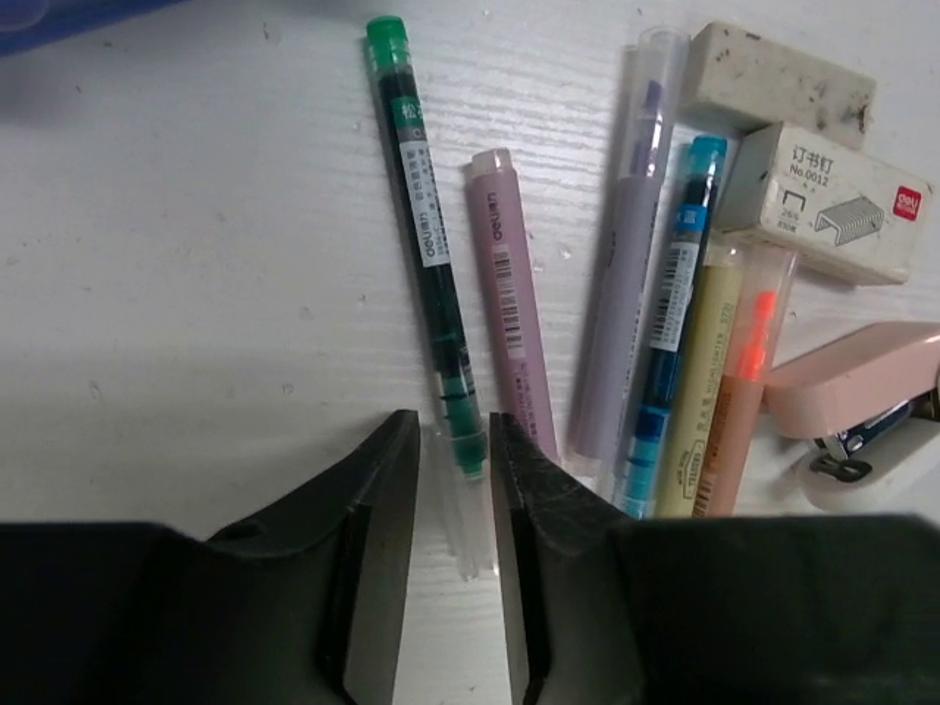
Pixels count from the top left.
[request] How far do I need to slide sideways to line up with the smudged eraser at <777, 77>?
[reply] Close to 87 mm right.
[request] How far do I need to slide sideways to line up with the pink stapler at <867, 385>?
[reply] Close to 113 mm right.
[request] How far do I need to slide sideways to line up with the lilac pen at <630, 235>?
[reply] Close to 47 mm right.
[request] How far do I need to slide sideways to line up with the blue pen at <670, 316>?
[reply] Close to 60 mm right.
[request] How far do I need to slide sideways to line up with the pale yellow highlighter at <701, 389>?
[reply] Close to 70 mm right.
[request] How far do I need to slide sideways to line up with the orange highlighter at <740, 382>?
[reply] Close to 82 mm right.
